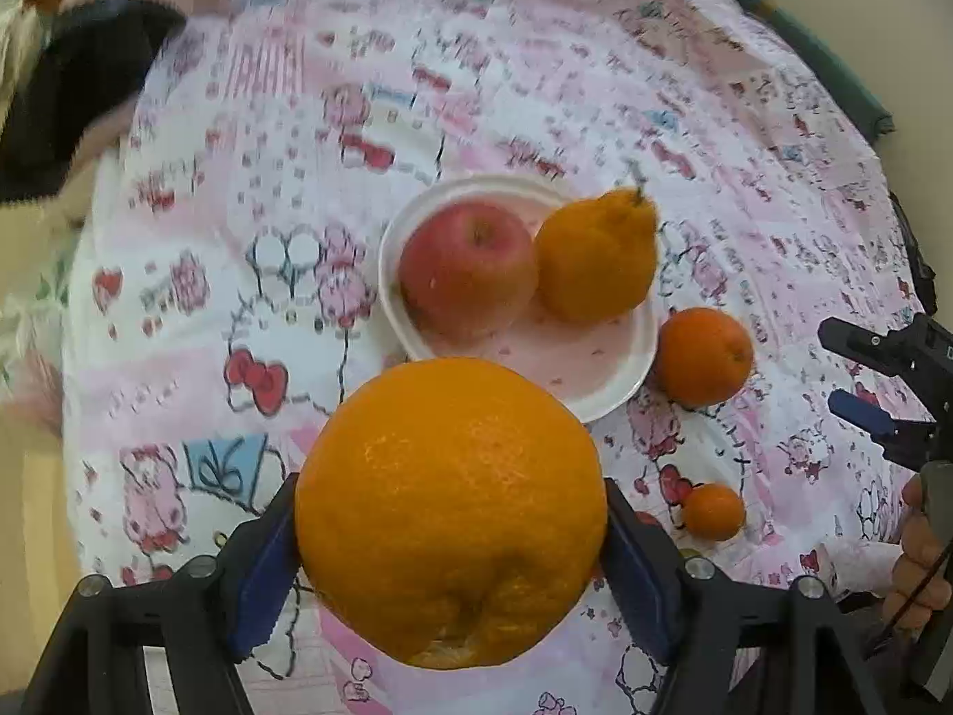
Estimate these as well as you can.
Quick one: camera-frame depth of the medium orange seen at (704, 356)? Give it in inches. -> 9.5 inches
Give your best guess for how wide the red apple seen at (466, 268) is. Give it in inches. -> 3.2 inches
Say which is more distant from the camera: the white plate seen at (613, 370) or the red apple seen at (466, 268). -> the white plate
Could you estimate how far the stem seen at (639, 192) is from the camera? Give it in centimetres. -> 22.4 centimetres
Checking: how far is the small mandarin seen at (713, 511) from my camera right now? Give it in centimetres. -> 22.6 centimetres
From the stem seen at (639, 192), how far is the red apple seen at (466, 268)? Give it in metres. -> 0.120 metres
